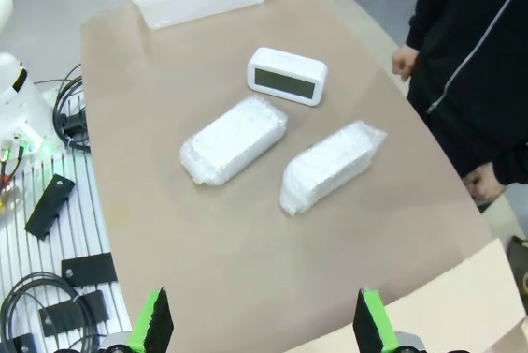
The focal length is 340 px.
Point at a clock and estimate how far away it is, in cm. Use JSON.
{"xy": [287, 75], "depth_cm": 54.3}
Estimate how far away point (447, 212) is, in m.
0.50
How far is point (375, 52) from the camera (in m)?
1.91
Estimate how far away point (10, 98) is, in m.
0.59
